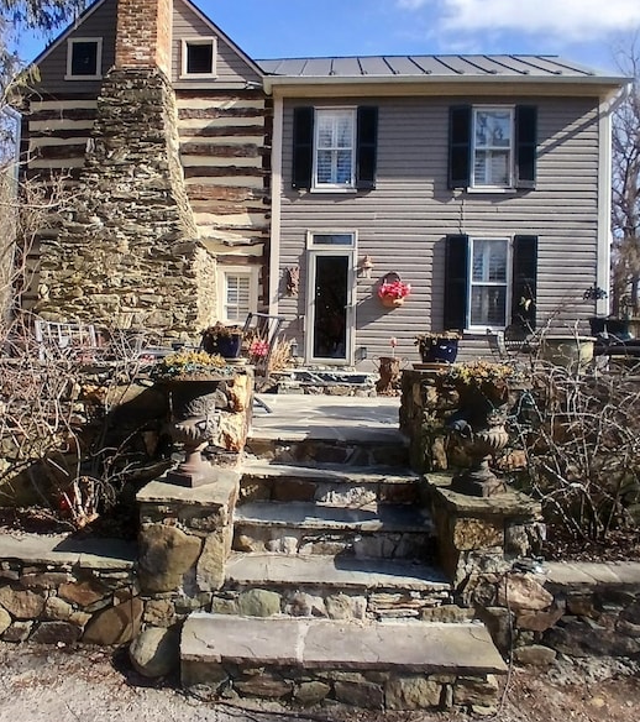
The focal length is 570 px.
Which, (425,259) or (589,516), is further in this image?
(425,259)

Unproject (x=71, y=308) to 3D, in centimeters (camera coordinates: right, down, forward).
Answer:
(-381, -81, 857)

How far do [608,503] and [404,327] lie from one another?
6.07m

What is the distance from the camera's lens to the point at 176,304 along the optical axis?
27.7ft

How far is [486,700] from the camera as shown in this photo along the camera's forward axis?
8.43 ft

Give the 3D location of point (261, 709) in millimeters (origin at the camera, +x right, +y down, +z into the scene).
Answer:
(-255, 1493, 2541)

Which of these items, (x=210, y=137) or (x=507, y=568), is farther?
(x=210, y=137)

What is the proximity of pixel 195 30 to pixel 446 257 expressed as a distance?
593 centimetres

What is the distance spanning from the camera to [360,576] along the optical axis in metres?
2.94

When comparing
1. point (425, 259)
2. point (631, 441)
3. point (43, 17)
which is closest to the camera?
point (631, 441)

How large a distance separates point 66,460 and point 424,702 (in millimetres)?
2591

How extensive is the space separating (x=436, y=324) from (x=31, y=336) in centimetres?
642

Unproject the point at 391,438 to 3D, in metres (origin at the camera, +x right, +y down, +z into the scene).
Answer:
(0.49, 0.53, 4.00)

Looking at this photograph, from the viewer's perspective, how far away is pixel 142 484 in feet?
11.9

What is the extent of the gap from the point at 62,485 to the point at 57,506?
5.2 inches

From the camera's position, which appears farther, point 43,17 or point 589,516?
point 43,17

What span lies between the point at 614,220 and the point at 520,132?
1069 centimetres

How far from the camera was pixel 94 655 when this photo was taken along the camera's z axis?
2.88m

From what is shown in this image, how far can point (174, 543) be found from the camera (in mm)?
2833

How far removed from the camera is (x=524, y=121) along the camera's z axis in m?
9.27

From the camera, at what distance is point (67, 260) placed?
8.59m

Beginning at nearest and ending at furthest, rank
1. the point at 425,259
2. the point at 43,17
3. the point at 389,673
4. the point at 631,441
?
the point at 389,673 → the point at 631,441 → the point at 43,17 → the point at 425,259

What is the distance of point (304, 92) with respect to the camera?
928 cm
